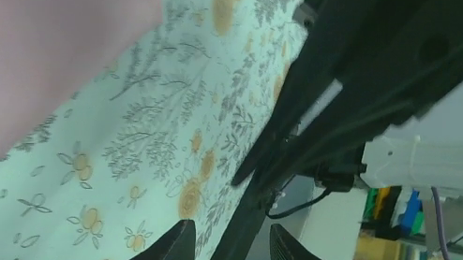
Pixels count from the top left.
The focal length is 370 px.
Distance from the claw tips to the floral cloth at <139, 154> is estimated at 4.9in.
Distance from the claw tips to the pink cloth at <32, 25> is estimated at 4.8in.
